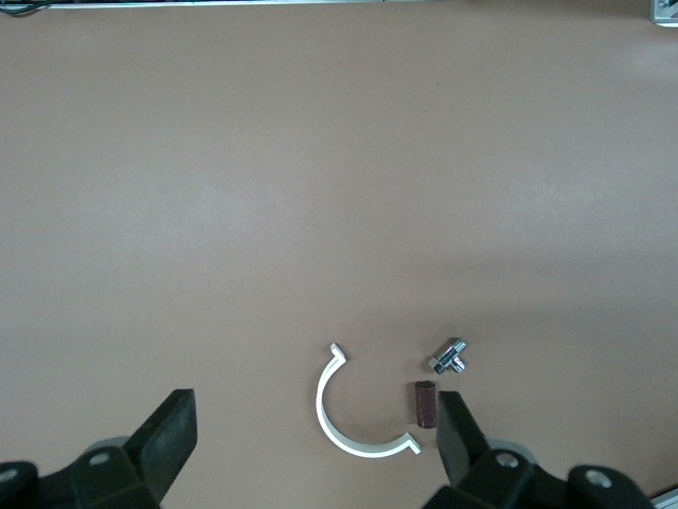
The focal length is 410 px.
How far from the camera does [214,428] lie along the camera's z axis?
24.14 inches

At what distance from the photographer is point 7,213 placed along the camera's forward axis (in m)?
0.59

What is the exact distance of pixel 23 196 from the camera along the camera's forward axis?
0.59m

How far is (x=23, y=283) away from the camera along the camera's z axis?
0.60m

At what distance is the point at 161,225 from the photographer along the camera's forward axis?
0.59 metres

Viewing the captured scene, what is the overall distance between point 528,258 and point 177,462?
0.57m

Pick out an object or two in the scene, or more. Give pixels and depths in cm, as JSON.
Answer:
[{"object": "white curved clamp", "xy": [367, 451], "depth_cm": 60.1}]

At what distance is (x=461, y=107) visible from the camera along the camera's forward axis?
0.58 metres

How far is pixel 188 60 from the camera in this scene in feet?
1.90

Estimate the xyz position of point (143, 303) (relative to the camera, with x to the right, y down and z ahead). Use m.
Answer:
(-0.293, 0.066, 0.602)

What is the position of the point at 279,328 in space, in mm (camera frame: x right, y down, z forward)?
(-93, 102, 604)

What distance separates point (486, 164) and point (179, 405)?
1.817 feet

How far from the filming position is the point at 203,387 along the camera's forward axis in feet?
2.00

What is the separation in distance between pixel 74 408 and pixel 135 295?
0.20 meters

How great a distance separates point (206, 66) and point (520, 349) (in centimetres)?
61.4
